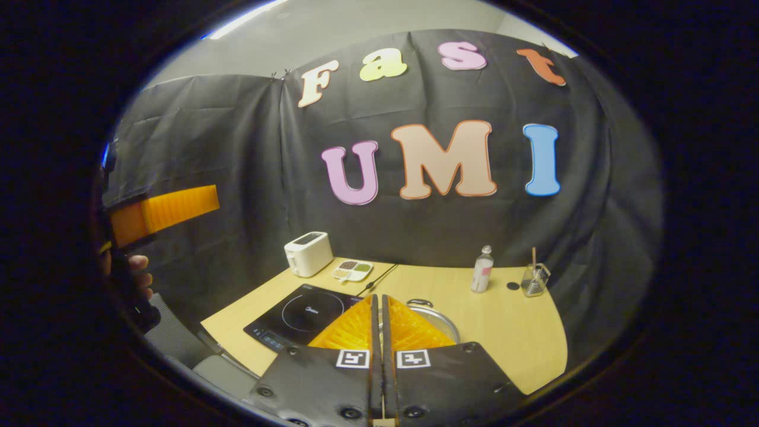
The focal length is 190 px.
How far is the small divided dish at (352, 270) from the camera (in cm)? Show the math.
Actual size ~ 17.0 cm
Edge pixels: (332, 271), (372, 271)
Apparent size = 372 - 332 = 40 px
Depth = focal length * actual size / apparent size = 190 * 17.0 / 40 = 80.8 cm
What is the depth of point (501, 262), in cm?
67.7
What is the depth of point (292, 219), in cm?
102.7
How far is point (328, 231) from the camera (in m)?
0.958
